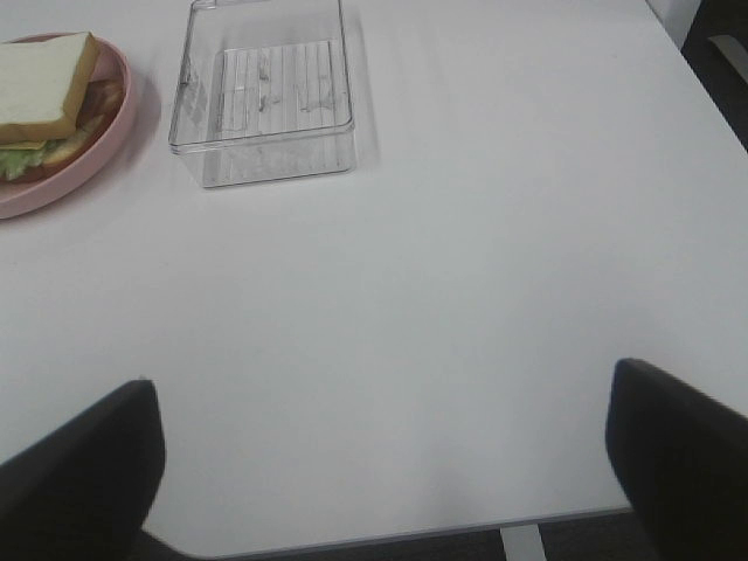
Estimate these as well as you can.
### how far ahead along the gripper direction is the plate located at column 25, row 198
12.3 inches in the pointing direction.

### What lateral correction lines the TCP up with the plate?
9.6 inches to the left or so.

